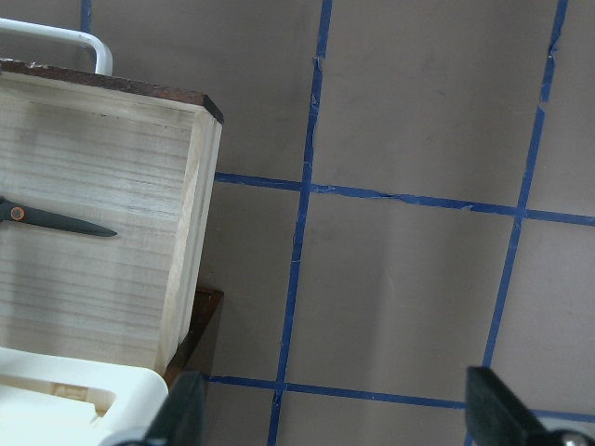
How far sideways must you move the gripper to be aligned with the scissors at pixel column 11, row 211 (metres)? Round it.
left: 0.25
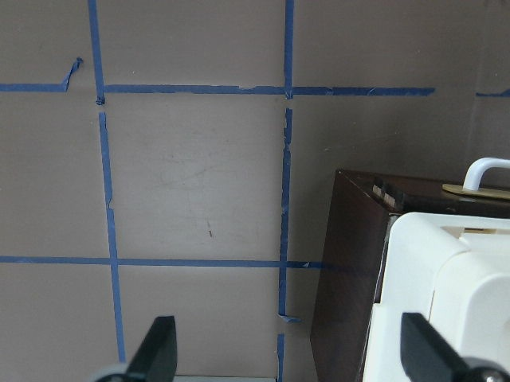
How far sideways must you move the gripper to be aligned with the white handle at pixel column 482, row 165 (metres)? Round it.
right: 0.19
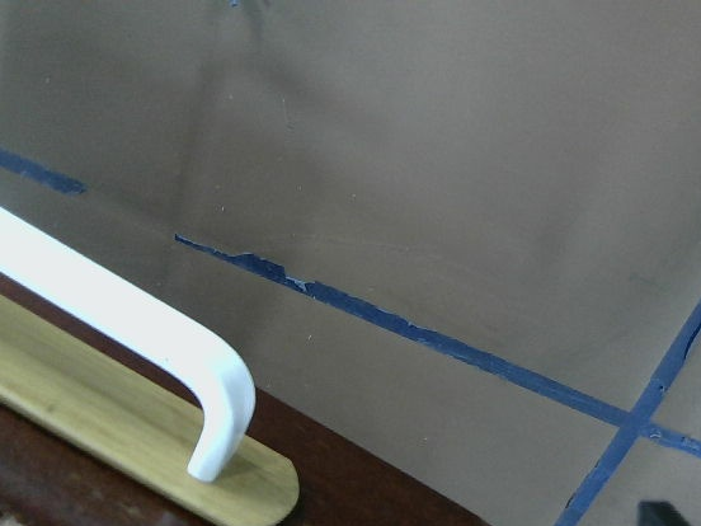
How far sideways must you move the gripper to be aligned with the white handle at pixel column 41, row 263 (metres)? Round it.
left: 0.10
